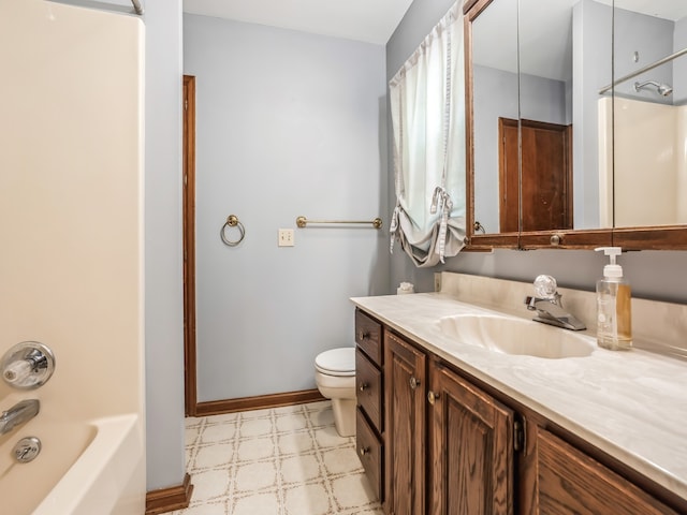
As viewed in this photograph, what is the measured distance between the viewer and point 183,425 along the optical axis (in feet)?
4.55

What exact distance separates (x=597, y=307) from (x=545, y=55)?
0.85 m

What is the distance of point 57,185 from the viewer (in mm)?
1026

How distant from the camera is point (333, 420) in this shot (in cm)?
206

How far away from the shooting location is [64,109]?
1.03 meters

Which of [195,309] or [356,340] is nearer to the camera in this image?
[356,340]

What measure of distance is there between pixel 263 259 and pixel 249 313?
1.26 feet

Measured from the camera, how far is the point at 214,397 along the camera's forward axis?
2.13 m

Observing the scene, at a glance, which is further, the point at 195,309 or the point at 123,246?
the point at 195,309

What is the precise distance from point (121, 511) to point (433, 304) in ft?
3.96

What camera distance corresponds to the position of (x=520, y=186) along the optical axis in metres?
1.22

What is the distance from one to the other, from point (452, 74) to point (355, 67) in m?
1.06

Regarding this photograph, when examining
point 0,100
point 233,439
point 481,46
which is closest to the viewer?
point 0,100

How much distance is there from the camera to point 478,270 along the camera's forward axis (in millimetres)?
1511

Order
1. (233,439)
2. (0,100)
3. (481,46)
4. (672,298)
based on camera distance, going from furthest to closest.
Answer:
(233,439) > (481,46) > (0,100) > (672,298)

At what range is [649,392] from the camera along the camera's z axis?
0.55m

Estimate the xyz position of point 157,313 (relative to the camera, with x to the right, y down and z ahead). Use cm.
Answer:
(-77, 23, 133)

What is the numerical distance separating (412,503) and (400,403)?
0.28m

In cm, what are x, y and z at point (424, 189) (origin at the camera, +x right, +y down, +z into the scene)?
(44, -37, 176)

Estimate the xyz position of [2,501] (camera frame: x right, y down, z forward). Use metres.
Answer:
(-0.99, 0.71, 0.93)

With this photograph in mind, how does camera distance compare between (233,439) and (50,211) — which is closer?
(50,211)

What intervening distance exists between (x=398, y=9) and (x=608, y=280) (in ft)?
6.80

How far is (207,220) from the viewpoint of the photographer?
6.85ft
